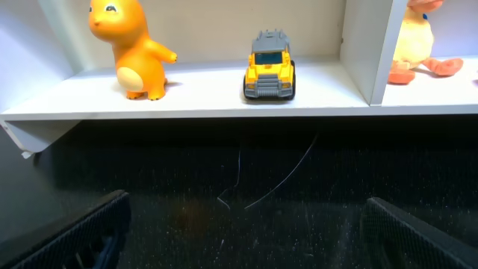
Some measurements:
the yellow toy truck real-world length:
8 centimetres
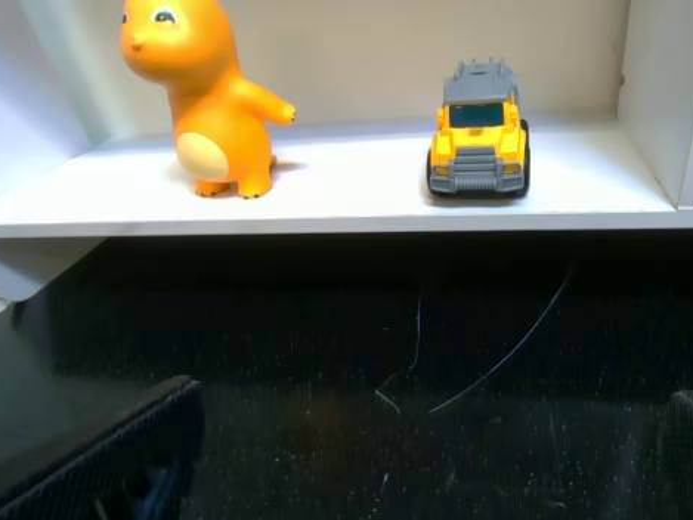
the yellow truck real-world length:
8 centimetres
